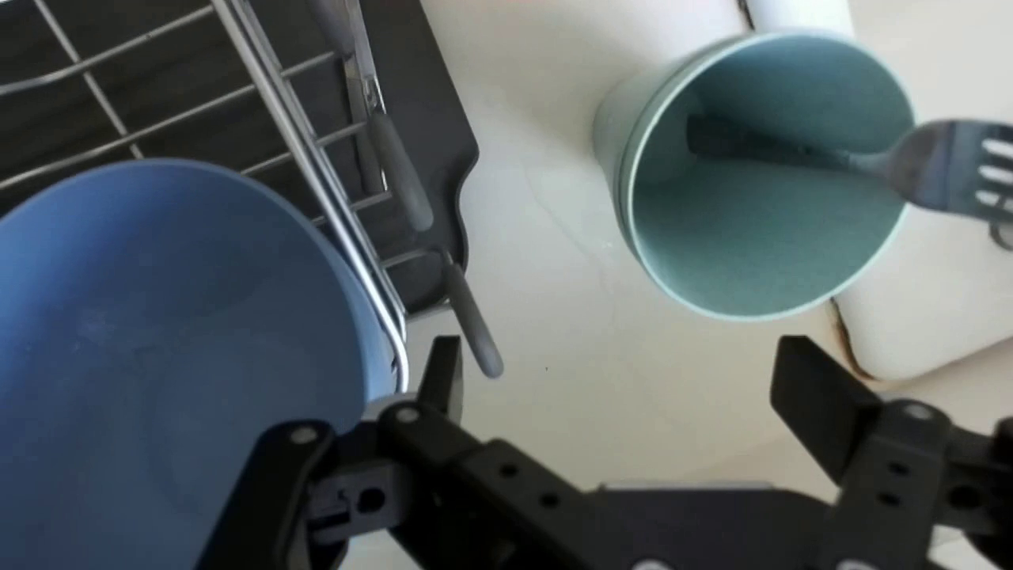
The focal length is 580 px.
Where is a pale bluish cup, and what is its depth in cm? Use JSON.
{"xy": [754, 236], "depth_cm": 22.2}
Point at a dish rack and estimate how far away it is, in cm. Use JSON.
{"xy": [392, 183], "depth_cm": 16.9}
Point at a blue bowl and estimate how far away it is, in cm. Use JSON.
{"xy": [191, 335], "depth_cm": 24.8}
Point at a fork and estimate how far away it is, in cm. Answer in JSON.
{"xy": [944, 167], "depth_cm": 16.1}
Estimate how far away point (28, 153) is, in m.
0.25
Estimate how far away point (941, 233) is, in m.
0.32
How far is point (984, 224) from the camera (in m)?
0.32
